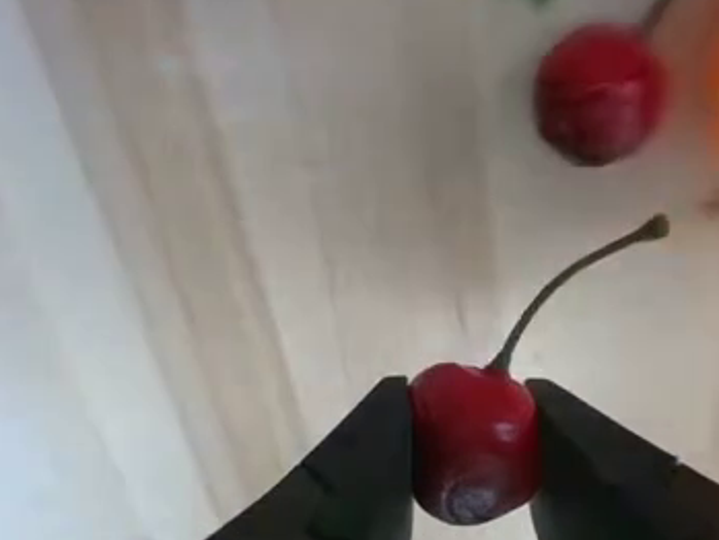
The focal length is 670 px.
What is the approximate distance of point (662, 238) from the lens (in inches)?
4.60

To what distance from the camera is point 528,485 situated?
8.8 centimetres

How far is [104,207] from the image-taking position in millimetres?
125

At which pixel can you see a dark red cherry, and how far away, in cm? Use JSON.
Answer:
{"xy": [474, 442], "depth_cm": 8.5}

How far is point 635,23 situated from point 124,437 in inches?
4.95

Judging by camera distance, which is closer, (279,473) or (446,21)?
(446,21)

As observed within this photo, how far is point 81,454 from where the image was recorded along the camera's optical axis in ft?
0.483

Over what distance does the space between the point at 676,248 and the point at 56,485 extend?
13.8cm

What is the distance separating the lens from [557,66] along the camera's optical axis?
97 mm

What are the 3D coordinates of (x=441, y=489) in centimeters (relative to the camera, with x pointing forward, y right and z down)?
(8.5, 1.1, 2.8)

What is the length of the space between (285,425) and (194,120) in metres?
0.063

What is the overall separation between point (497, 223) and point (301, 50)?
0.044 meters

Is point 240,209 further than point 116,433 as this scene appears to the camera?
No

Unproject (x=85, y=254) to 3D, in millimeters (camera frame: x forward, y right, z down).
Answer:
(129, -50, -3)

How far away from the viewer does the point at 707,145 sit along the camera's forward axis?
110 mm

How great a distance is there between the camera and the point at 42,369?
5.49 inches

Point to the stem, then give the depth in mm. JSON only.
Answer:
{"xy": [559, 281], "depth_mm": 122}

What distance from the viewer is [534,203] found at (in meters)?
0.116

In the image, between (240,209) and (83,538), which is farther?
(83,538)
